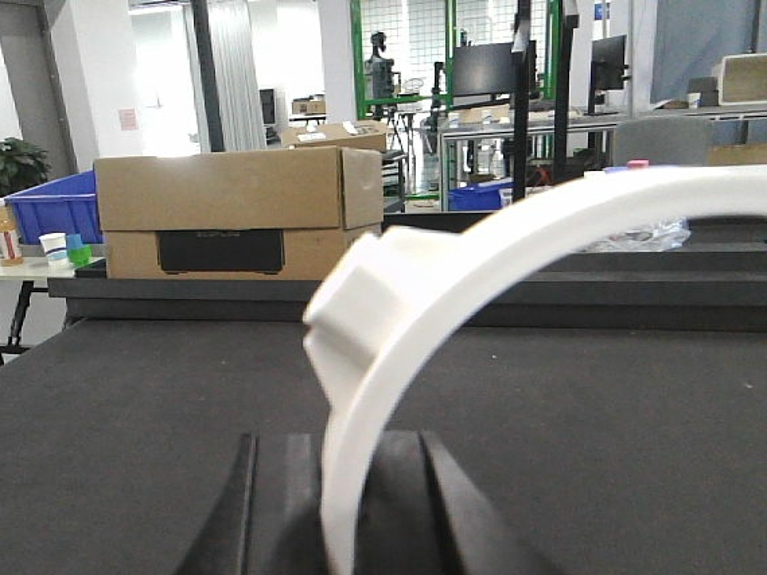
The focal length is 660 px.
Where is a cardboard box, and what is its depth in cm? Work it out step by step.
Location: (260, 214)
Endpoints: (101, 224), (382, 210)
Size in the image = sqrt((382 - 101)^2 + (224 - 210)^2) = 281 px
Actual size ≈ 50.1 cm
Distance = focal length * actual size / size in the image = 660 * 50.1 / 281 = 117.7 cm
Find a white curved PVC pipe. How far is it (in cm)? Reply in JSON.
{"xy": [407, 286], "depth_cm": 8.6}
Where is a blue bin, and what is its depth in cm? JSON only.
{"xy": [59, 205], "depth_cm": 182.5}
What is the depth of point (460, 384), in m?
0.86
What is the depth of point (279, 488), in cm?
9.2
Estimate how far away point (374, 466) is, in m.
0.10
